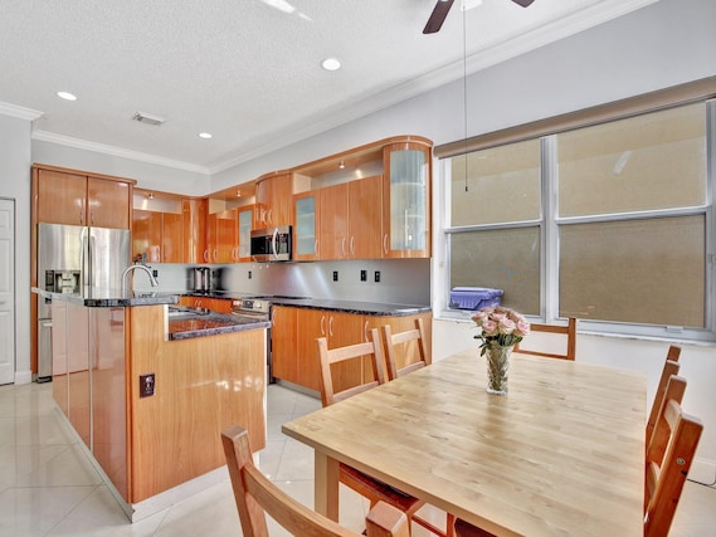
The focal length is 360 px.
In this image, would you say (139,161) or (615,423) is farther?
(139,161)

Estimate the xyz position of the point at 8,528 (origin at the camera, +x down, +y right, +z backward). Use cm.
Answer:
(125, -168, -170)

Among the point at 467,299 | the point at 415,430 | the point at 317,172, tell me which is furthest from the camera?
the point at 317,172

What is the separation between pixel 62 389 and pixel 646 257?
4.41m

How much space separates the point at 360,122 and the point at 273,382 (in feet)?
9.67

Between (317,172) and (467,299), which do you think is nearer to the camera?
(467,299)

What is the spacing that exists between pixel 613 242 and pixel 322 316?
2.31 meters

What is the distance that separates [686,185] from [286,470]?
9.72 ft

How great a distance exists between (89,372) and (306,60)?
276cm

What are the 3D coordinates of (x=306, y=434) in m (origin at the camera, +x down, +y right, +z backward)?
(0.49, -0.15, -1.06)

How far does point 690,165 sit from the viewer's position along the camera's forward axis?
213 centimetres

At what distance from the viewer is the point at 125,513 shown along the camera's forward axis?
181 centimetres

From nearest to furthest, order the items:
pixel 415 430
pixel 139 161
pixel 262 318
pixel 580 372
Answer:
pixel 415 430
pixel 580 372
pixel 262 318
pixel 139 161

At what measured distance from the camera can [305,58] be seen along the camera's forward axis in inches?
113

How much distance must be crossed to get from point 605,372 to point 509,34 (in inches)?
92.6

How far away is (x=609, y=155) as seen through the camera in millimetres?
2401

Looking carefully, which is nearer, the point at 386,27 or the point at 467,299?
the point at 386,27

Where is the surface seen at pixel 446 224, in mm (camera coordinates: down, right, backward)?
(-387, 772, -3146)

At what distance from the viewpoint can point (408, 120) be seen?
3.36 m

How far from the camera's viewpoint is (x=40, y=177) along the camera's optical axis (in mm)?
4036

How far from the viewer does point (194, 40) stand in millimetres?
2625

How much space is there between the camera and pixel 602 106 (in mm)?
2302

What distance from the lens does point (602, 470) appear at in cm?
88
